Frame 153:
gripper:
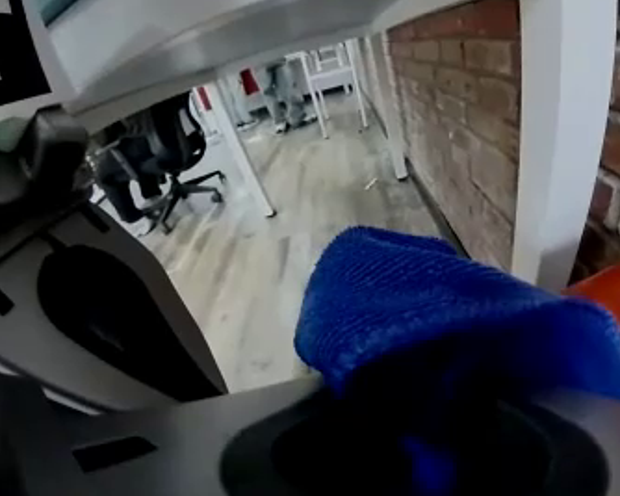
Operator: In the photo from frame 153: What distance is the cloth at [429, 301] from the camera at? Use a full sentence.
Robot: The cloth at [429, 301] sits 0.064 m from the camera.
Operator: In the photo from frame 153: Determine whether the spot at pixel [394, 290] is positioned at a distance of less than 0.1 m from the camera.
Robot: yes
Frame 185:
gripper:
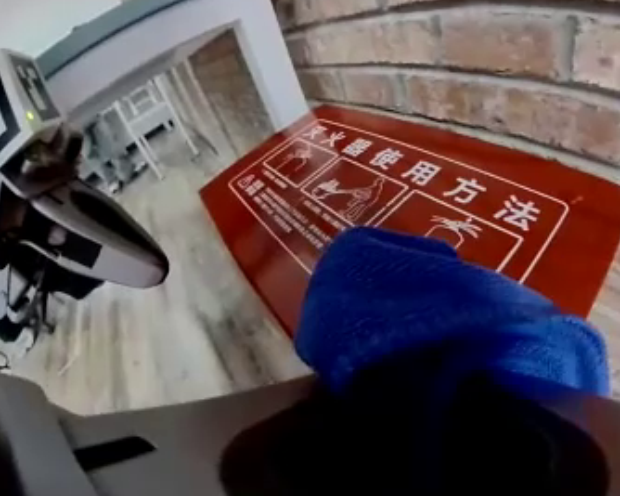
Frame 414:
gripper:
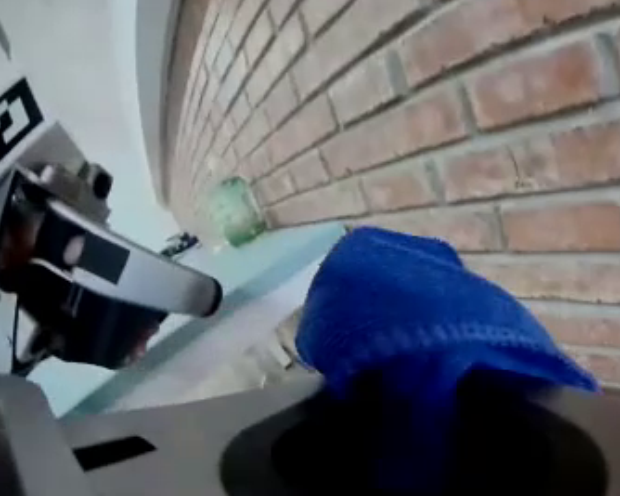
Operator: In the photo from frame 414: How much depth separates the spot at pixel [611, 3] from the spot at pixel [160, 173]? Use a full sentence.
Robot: The range offset of the spot at pixel [160, 173] beyond the spot at pixel [611, 3] is 2.436 m.
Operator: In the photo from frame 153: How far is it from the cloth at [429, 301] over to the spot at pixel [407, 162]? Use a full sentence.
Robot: Measured in 3D, the distance from the cloth at [429, 301] to the spot at pixel [407, 162] is 1.370 m.
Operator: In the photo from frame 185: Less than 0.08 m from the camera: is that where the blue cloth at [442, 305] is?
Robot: yes
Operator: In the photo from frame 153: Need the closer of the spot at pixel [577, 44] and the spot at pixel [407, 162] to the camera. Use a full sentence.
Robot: Of the spot at pixel [577, 44] and the spot at pixel [407, 162], the shallower in depth is the spot at pixel [577, 44].
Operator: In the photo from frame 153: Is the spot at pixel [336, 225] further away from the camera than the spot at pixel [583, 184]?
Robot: yes
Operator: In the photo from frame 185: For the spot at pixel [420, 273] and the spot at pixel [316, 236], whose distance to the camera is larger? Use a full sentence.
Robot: Given the spot at pixel [420, 273] and the spot at pixel [316, 236], the farther one from the lens is the spot at pixel [316, 236].
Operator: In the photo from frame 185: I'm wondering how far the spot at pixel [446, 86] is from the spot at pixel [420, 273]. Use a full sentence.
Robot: Measured point to point, the spot at pixel [420, 273] and the spot at pixel [446, 86] are 0.245 m apart.
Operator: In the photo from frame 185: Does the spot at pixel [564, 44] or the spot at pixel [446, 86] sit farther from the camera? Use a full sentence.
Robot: Of the spot at pixel [564, 44] and the spot at pixel [446, 86], the more remote from the camera is the spot at pixel [446, 86].
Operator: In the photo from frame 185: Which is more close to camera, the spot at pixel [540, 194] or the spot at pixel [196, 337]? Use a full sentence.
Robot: Comparing how far the spot at pixel [540, 194] and the spot at pixel [196, 337] are from the camera, the nearer is the spot at pixel [540, 194].
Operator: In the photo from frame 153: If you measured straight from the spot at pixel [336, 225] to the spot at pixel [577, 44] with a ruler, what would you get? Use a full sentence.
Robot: A straight line from the spot at pixel [336, 225] to the spot at pixel [577, 44] would be 1.146 m long.
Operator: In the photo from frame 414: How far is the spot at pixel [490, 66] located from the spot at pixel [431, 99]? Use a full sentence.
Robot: The distance of the spot at pixel [490, 66] from the spot at pixel [431, 99] is about 0.067 m.
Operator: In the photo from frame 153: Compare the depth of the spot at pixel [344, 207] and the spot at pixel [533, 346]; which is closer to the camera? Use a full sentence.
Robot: For the spot at pixel [344, 207] versus the spot at pixel [533, 346], closer to the camera is the spot at pixel [533, 346].
